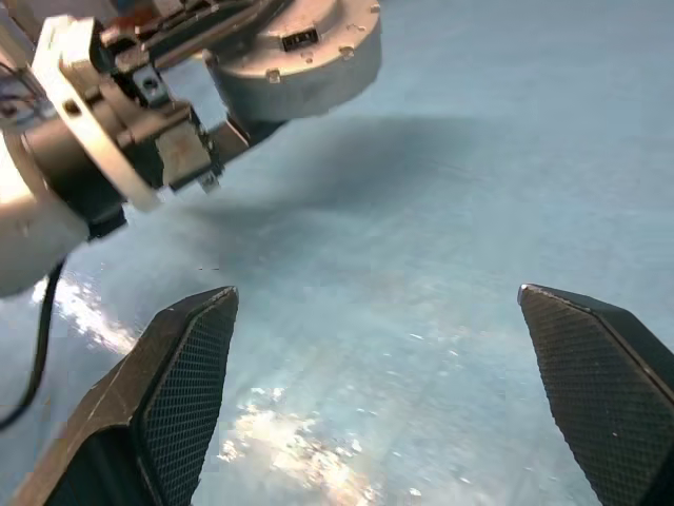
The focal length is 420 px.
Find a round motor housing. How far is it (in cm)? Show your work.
Position in the image: (314, 58)
Opposite edges: (226, 103), (379, 18)
Span in the image = sqrt((379 - 226)^2 + (103 - 18)^2) = 175 px
True span ≈ 7.3 cm
Depth = focal length * true span / span in the image = 420 * 7.3 / 175 = 17.5 cm
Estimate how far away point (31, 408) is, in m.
0.207
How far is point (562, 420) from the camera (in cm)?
8.4
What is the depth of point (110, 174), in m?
0.156
